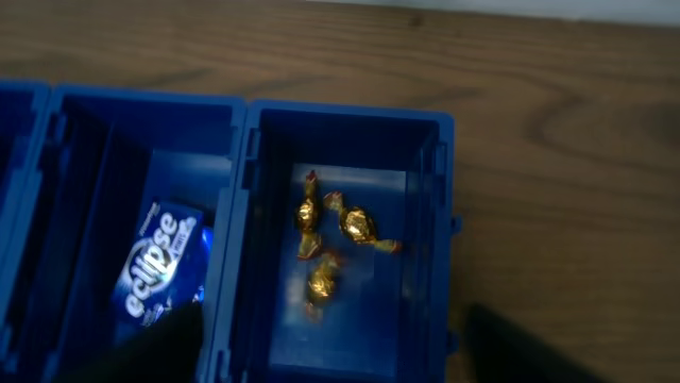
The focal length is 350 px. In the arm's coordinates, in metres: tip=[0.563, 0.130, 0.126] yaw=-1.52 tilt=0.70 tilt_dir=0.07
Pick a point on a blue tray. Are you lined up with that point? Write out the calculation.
Blue tray: at (351, 115)
Where the gripper would land, going straight down: (342, 282)
Gap right in the picture: about 0.002 m
Gap up in the picture: about 0.083 m
Picture right, in the arm's axes = (cos(yaw), sin(yaw)) = (cos(-1.52), sin(-1.52)) = (0.051, -0.999)
Picture up, in the arm's axes = (-sin(yaw), cos(yaw)) = (0.999, 0.051)
Move = gap right * picture right + gap up * picture up = 0.002 * (0.051, -0.999) + 0.083 * (0.999, 0.051) = (0.083, 0.002) m
Target = tip + move = (0.563, 0.130) + (0.083, 0.002) = (0.646, 0.132) m
Length of the move = sqrt(0.083^2 + 0.002^2) = 0.083 m
Lined up (within 0.02 m)? 0.083 >= 0.02, so no
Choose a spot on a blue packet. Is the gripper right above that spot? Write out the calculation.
Blue packet: at (159, 261)
Where the gripper would land, going straight down: (342, 282)
Gap right in the picture: about -0.109 m
Gap up in the picture: about 0.011 m
Picture right, in the arm's axes = (cos(yaw), sin(yaw)) = (cos(-1.52), sin(-1.52)) = (0.051, -0.999)
Picture up, in the arm's axes = (-sin(yaw), cos(yaw)) = (0.999, 0.051)
Move = gap right * picture right + gap up * picture up = -0.109 * (0.051, -0.999) + 0.011 * (0.999, 0.051) = (0.005, 0.109) m
Target = tip + move = (0.563, 0.130) + (0.005, 0.109) = (0.568, 0.239) m
Length of the move = sqrt(0.005^2 + 0.109^2) = 0.109 m
Lined up (within 0.02 m)? 0.109 >= 0.02, so no
